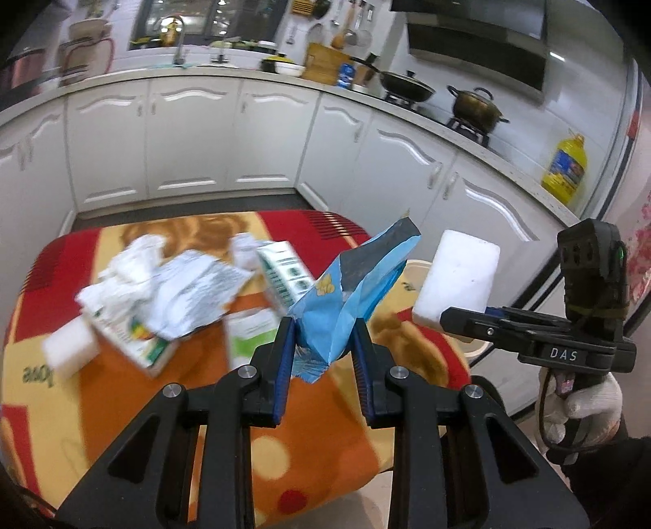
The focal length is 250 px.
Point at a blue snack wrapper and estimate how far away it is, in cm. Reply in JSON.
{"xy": [349, 291], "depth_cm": 10.2}
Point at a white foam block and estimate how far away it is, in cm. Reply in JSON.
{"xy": [464, 265], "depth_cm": 18.3}
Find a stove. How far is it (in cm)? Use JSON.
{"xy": [459, 125], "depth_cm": 82.1}
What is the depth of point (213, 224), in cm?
34.2
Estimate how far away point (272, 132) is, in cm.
122.0
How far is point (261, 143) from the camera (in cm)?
123.6
